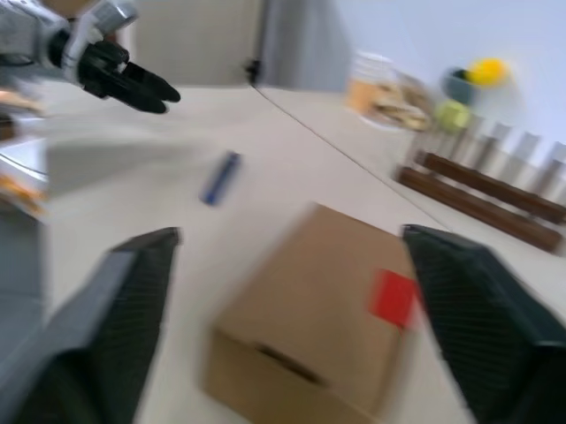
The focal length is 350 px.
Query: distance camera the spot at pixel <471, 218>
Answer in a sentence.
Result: From the lens, the spot at pixel <471, 218> is about 44.0 cm away.
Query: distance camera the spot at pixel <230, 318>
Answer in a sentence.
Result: From the lens, the spot at pixel <230, 318> is about 18.1 cm away.
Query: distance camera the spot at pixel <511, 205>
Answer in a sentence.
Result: From the lens, the spot at pixel <511, 205> is about 48.4 cm away.
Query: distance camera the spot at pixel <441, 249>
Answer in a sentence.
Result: From the lens, the spot at pixel <441, 249> is about 8.2 cm away.
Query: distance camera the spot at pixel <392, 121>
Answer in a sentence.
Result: From the lens, the spot at pixel <392, 121> is about 74.5 cm away.
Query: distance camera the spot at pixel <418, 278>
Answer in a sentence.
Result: From the lens, the spot at pixel <418, 278> is about 9.4 cm away.
